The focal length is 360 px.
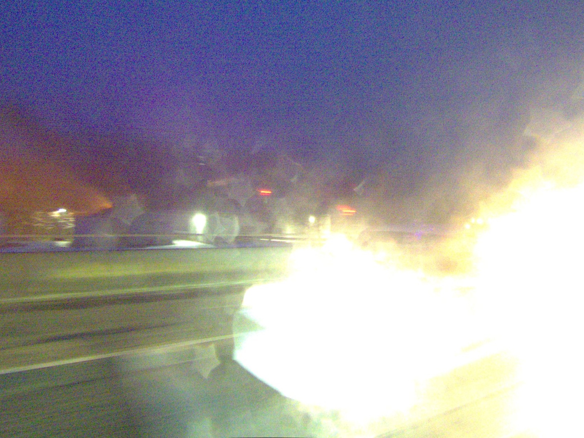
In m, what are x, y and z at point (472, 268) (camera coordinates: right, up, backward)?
(1.82, -0.48, -3.75)

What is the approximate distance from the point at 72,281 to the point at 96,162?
4018 centimetres

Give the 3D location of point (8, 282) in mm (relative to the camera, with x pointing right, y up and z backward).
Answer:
(-4957, -1074, -6013)

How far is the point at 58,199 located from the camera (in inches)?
1530

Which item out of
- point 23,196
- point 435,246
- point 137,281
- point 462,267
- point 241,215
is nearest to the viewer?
point 462,267

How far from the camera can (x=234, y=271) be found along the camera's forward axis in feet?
27.4

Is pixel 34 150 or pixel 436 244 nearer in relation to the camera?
pixel 436 244

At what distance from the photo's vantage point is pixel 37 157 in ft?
124

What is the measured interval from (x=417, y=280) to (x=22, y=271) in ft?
21.5

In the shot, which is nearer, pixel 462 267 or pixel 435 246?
pixel 462 267

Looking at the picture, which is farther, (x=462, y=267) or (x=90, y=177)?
(x=90, y=177)

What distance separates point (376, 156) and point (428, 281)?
1757 centimetres

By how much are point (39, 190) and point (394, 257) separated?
4623 cm

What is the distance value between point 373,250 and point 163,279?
4.60 meters

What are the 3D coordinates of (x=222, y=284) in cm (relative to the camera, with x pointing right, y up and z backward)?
(-157, -142, -804)

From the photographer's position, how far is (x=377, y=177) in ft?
65.5

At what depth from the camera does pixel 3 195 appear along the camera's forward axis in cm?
3530

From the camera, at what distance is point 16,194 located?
3764 cm

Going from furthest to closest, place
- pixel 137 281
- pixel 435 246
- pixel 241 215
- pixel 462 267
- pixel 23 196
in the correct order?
pixel 241 215 > pixel 23 196 > pixel 137 281 > pixel 435 246 > pixel 462 267

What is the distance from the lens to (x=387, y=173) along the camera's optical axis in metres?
20.2

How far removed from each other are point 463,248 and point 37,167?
45.7 m

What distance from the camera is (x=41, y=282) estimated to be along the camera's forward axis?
626 cm

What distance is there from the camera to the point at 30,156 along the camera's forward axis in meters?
37.0
